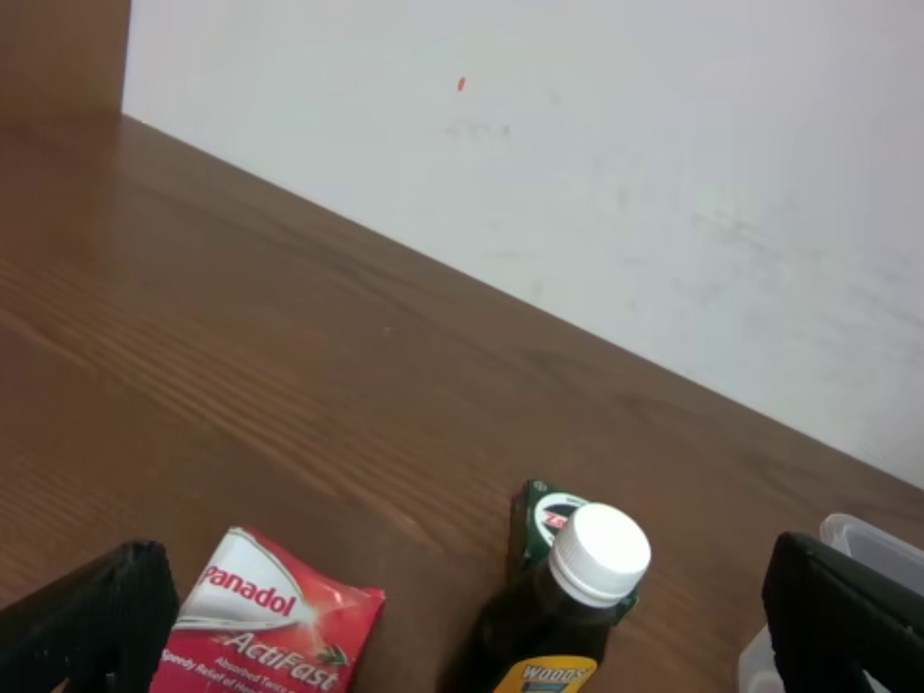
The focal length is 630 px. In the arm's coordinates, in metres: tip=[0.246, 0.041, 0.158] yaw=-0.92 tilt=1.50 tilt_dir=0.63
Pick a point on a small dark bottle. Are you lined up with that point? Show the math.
Small dark bottle: at (534, 647)
Spot straight below the gripper: below the image
Error right in the image ≈ 0.069 m
Error up in the image ≈ 0.069 m
Image right, in the arm's axes = (cos(yaw), sin(yaw)) = (cos(-0.92), sin(-0.92)) = (0.606, -0.796)
Image up, in the arm's axes = (-sin(yaw), cos(yaw)) = (0.796, 0.606)
Move = error right × image right + error up × image up = 0.069 × (0.606, -0.796) + 0.069 × (0.796, 0.606) = (0.097, -0.013) m
New position = tip + move = (0.246, 0.041) + (0.097, -0.013) = (0.343, 0.028) m
Distance to move = √(0.097² + (-0.013)²) = 0.098 m
Lined up (within 0.02 m)? 0.098 ≥ 0.02, so no
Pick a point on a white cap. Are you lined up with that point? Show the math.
White cap: at (601, 549)
Spot straight below the gripper: below the image
Error right in the image ≈ 0.074 m
Error up in the image ≈ 0.078 m
Image right, in the arm's axes = (cos(yaw), sin(yaw)) = (cos(-0.92), sin(-0.92)) = (0.606, -0.796)
Image up, in the arm's axes = (-sin(yaw), cos(yaw)) = (0.796, 0.606)
Move = error right × image right + error up × image up = 0.074 × (0.606, -0.796) + 0.078 × (0.796, 0.606) = (0.107, -0.012) m
New position = tip + move = (0.246, 0.041) + (0.107, -0.012) = (0.353, 0.029) m
Distance to move = √(0.107² + (-0.012)²) = 0.108 m
Lined up (within 0.02 m)? 0.108 ≥ 0.02, so no
